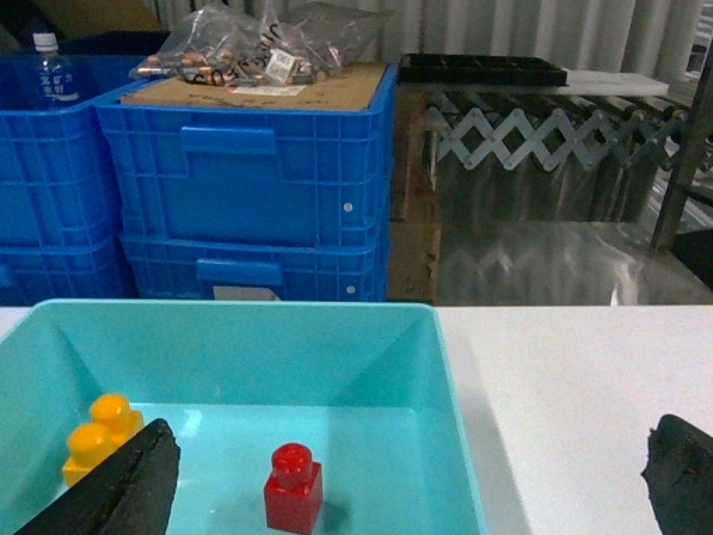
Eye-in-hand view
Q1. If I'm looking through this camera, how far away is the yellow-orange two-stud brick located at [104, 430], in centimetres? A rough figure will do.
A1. 37 centimetres

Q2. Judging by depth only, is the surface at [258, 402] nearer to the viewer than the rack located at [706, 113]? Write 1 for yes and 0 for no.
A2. 1

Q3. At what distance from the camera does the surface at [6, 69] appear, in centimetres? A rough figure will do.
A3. 94 centimetres

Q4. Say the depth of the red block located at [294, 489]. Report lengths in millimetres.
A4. 348 millimetres

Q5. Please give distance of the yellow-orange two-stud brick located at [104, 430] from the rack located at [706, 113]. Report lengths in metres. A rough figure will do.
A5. 1.36 metres

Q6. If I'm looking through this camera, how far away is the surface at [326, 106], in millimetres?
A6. 691 millimetres

